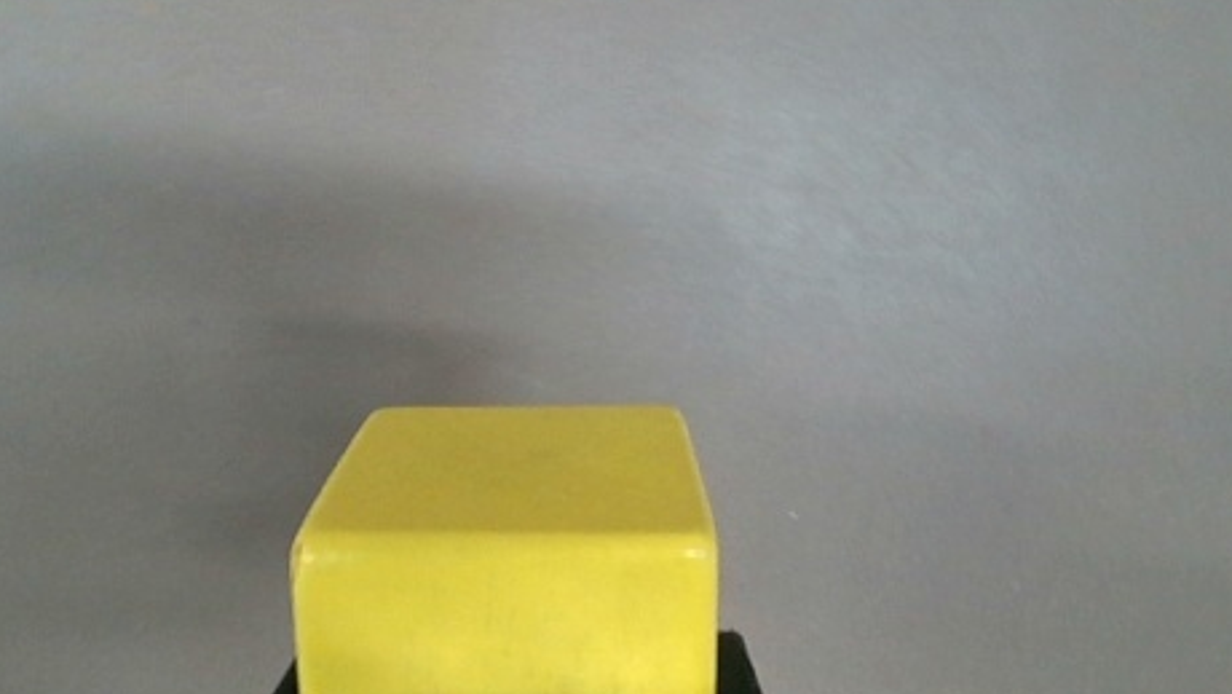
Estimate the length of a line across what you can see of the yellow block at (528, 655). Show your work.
Real size ≈ 5.0 cm
Opposite edges: (298, 655), (713, 655)
Apparent size = 713 − 298 = 415 px
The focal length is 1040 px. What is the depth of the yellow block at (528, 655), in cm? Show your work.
Depth = focal length × real size ÷ apparent size = 1040 × 5.0 ÷ 415 = 12.5 cm
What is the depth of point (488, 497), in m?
0.13
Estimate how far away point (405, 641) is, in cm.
12.2
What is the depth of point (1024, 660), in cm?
28.7
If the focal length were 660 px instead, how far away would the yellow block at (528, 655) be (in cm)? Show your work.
Depth = focal length × real size ÷ apparent size = 660 × 5.0 ÷ 415 = 8.0 cm
